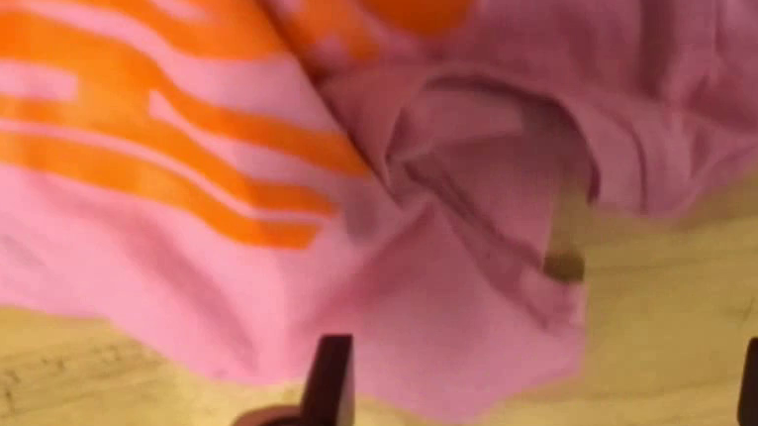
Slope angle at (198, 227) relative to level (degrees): 14
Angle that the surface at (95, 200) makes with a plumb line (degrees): 77
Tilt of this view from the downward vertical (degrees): 23
